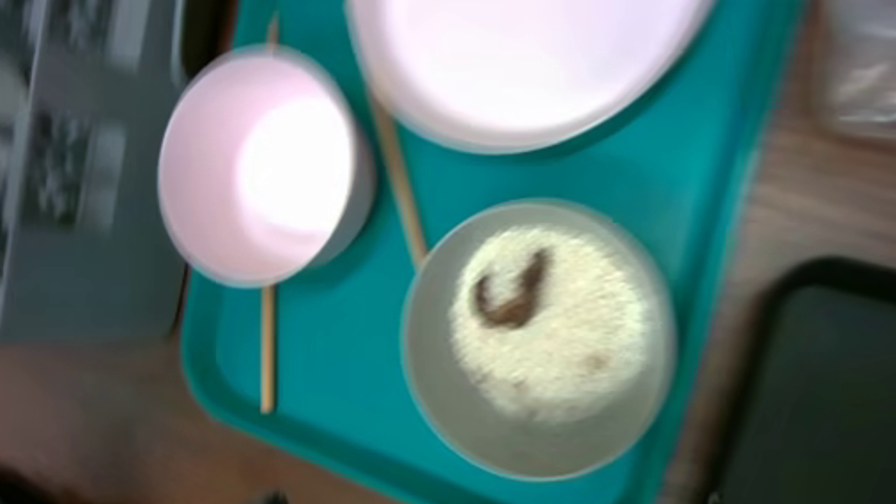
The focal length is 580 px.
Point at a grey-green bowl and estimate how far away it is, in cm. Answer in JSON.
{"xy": [528, 450], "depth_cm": 26.5}
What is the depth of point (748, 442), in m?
0.257
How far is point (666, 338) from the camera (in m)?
0.240
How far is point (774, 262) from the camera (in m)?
0.254
